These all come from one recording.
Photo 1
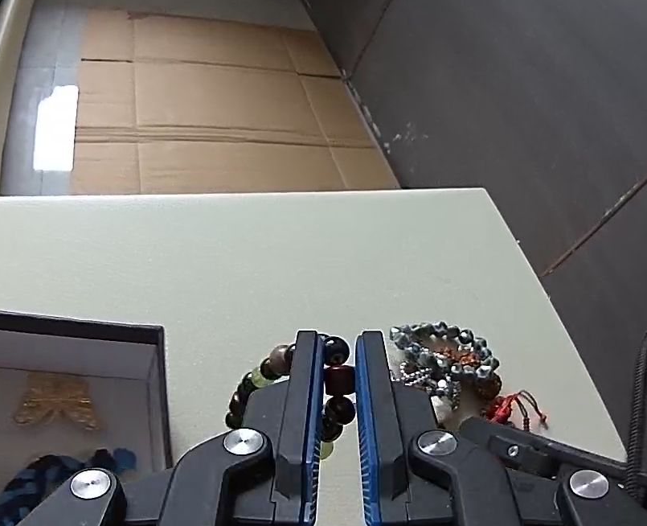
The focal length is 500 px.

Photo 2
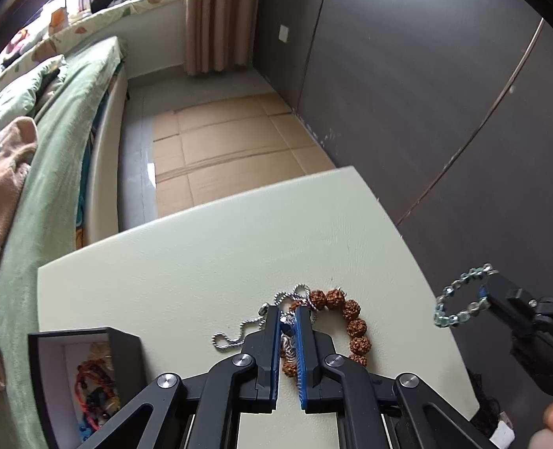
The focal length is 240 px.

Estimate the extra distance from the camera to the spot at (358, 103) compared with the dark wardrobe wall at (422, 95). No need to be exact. 234 millimetres.
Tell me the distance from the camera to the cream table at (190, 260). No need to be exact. 221 millimetres.
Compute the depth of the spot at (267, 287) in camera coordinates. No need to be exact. 215 millimetres.
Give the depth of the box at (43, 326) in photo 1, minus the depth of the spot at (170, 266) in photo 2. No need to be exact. -45 millimetres.
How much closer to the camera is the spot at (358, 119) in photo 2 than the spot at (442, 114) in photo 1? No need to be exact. 218 millimetres.
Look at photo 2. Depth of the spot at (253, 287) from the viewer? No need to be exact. 214 millimetres.
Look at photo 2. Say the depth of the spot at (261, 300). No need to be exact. 209 millimetres.
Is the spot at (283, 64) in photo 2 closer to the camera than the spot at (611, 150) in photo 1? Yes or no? No.
